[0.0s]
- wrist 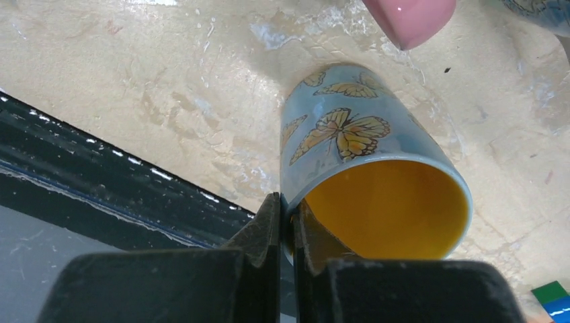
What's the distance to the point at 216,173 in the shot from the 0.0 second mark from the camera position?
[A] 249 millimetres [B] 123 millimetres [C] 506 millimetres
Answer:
[A]
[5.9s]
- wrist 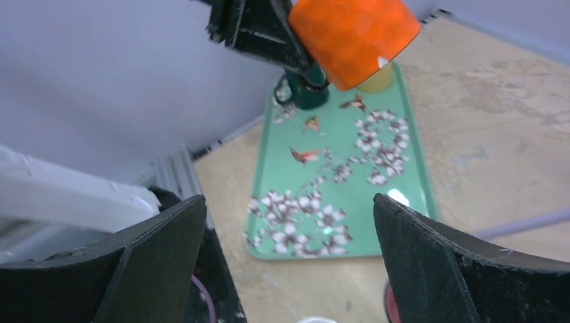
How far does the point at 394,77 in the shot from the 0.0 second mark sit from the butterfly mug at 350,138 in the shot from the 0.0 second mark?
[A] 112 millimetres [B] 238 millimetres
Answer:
[A]
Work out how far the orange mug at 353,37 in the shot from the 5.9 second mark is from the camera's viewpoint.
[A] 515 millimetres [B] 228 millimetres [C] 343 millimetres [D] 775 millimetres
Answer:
[B]
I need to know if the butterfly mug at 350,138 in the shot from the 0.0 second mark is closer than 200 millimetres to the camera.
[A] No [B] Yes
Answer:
[B]
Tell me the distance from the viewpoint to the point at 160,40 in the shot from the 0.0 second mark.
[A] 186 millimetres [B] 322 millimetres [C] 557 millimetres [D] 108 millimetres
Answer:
[A]
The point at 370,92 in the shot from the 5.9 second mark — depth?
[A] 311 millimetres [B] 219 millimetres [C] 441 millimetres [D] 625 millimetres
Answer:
[D]
